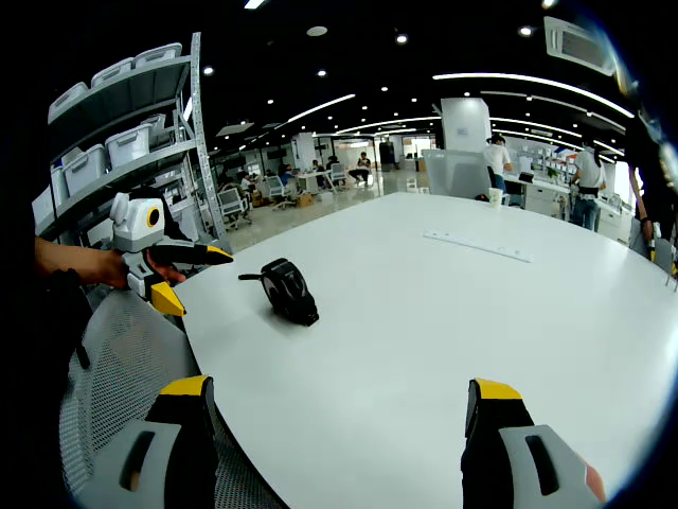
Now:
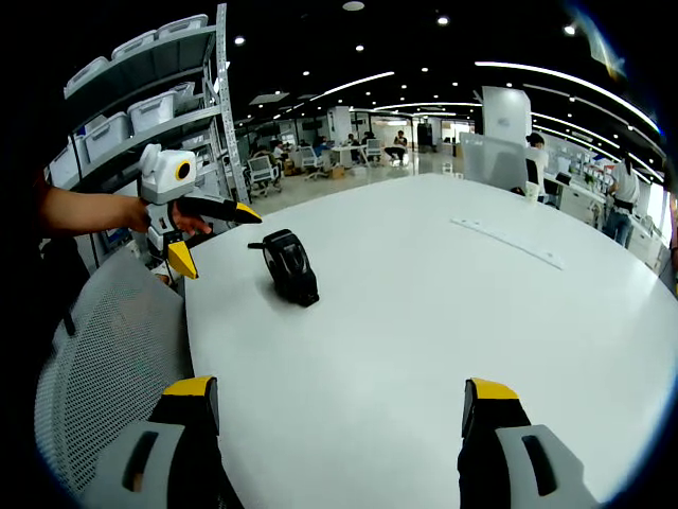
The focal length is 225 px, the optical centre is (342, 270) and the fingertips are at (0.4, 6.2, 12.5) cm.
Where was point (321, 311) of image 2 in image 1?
[323, 328]
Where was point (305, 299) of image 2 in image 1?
[307, 319]
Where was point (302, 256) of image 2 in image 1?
[301, 280]
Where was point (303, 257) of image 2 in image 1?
[301, 281]
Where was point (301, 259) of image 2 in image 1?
[300, 283]
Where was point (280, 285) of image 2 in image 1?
[280, 309]
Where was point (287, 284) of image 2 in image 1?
[288, 307]
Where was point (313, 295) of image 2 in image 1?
[314, 314]
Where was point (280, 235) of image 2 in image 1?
[278, 264]
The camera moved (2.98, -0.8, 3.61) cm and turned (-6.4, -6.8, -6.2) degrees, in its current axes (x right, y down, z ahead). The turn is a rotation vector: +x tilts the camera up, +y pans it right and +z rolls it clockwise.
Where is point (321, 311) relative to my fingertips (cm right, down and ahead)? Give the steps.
In image 1: (323, 328)
Lens distortion: small
With the camera's turn undone = (323, 328) rotated by (6.4, 6.8, 6.2) degrees = (345, 301)
Disparity in x = 345 − 321 = 24 px
Pixels from centre = 345 − 342 = 3 px
Depth = (focal length × move right − pixels from centre × move ahead) ÷ disparity = (225 × 2.98 − 3 × 3.61) ÷ 24 = (670.5 − 10.83) ÷ 24 = 659.67 ÷ 24 = 27.5 cm
Right of the camera = (x − centre x) × depth ÷ focal length = (321 − 342) × 27.5 ÷ 225 = -2.6 cm
Down from the camera = (y − centre y) × depth ÷ focal length = (311 − 270) × 27.5 ÷ 225 = 5.0 cm
From the fingertips = (right, down, depth) − fingertips = (-2.6, 5.0, 27.5) − (0.4, 6.2, 12.5) = (-3.0, -1.2, 15.0) cm
Would closing now pinch that exact spot? no
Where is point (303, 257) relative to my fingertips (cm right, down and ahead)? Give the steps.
In image 1: (301, 281)
Lens distortion: small
With the camera's turn undone = (301, 281) rotated by (6.4, 6.8, 6.2) degrees = (328, 253)
Disparity in x = 328 − 303 = 25 px
Pixels from centre = 328 − 342 = -14 px
Depth = (focal length × move right − pixels from centre × move ahead) ÷ disparity = (225 × 2.98 − (-14) × 3.61) ÷ 25 = (670.5 − (-50.54)) ÷ 25 = 721.04 ÷ 25 = 28.8 cm
Right of the camera = (x − centre x) × depth ÷ focal length = (303 − 342) × 28.8 ÷ 225 = -5.0 cm
Down from the camera = (y − centre y) × depth ÷ focal length = (257 − 270) × 28.8 ÷ 225 = -1.7 cm
From the fingertips = (right, down, depth) − fingertips = (-5.0, -1.7, 28.8) − (0.4, 6.2, 12.5) = (-5.4, -7.9, 16.3) cm
Would closing now pinch that exact spot? no
